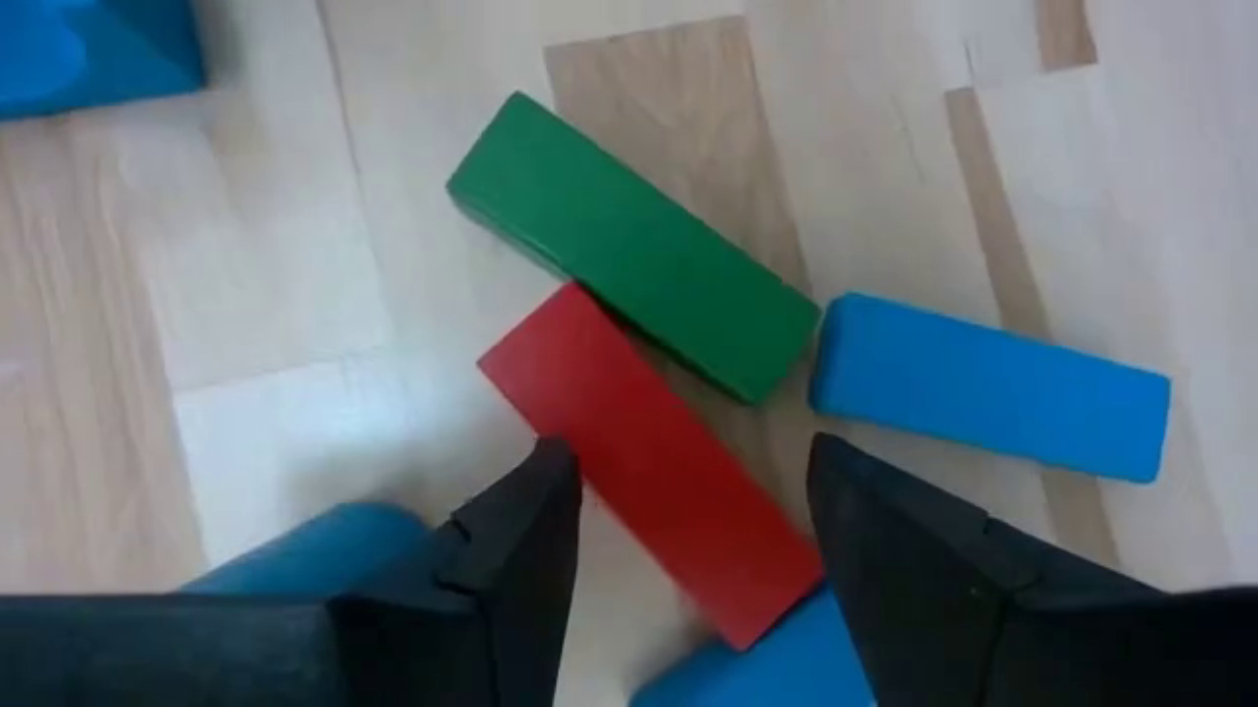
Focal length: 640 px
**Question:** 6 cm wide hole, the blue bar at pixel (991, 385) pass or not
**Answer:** Yes

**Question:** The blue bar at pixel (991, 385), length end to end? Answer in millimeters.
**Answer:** 77 mm

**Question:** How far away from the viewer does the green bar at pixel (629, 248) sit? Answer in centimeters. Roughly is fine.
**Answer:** 12 cm

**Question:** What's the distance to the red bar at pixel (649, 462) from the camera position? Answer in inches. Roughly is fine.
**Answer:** 5 in

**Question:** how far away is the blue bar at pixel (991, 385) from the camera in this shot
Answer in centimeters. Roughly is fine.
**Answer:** 13 cm

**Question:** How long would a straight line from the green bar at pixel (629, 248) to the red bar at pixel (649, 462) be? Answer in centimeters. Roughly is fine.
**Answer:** 4 cm

